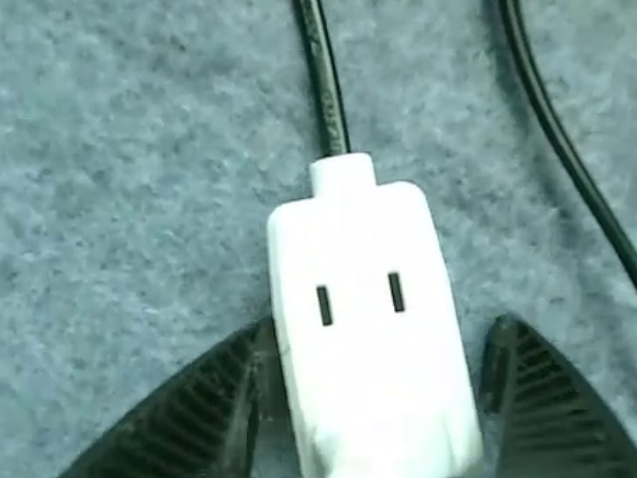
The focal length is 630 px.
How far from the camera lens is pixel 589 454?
86 mm

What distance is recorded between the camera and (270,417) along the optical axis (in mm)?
116

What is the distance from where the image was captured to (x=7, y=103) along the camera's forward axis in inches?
4.93

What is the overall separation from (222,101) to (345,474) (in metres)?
0.07

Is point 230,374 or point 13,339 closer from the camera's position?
point 230,374

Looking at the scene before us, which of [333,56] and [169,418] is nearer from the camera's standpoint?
[169,418]

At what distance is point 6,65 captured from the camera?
125 mm

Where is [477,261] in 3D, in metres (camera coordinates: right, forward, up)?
(0.031, 0.122, -0.004)

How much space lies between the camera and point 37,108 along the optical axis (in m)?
0.12

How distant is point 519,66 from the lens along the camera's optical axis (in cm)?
11.6

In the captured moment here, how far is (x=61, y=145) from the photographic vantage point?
0.410 feet

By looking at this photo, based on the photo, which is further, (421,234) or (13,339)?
(13,339)

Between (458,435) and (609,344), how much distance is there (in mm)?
43

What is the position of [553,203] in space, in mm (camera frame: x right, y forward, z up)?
(46, 121, 7)

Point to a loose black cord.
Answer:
[550,136]

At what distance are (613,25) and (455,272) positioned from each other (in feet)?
0.19

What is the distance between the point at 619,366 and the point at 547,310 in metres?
0.02

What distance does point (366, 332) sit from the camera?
0.10 metres
